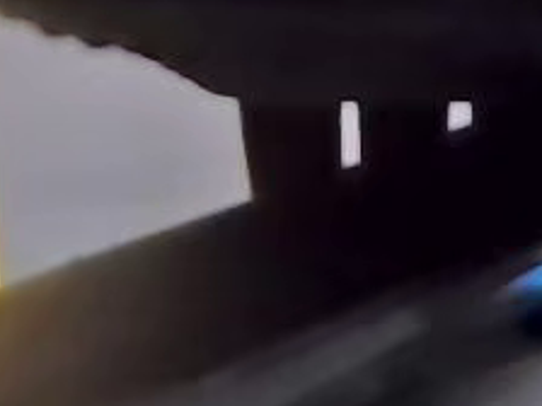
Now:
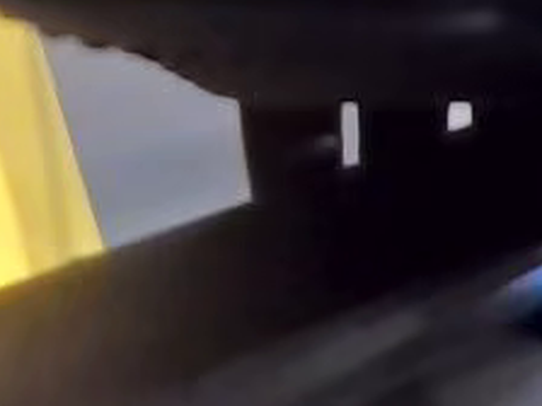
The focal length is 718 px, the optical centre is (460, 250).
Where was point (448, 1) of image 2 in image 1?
on the gripper
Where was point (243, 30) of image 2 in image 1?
on the gripper
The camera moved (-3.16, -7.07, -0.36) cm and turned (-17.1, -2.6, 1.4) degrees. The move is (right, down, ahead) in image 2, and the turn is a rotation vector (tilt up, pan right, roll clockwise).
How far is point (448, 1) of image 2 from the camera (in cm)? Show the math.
Same point in image 1: it moves with the camera, so can't triangulate
Estimated depth ≈ 5.2 cm
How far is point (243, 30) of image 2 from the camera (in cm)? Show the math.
Same point in image 1: it moves with the camera, so can't triangulate
Estimated depth ≈ 5.5 cm
